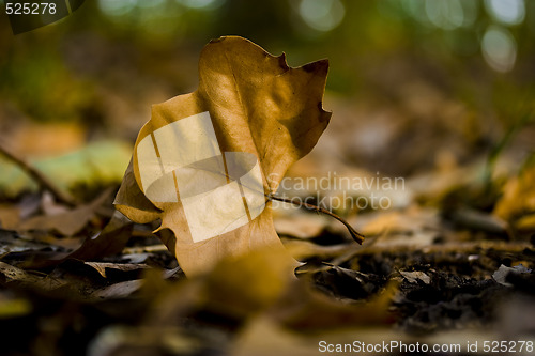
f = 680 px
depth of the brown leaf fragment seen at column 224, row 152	0.353 m
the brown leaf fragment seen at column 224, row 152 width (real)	0.115 m
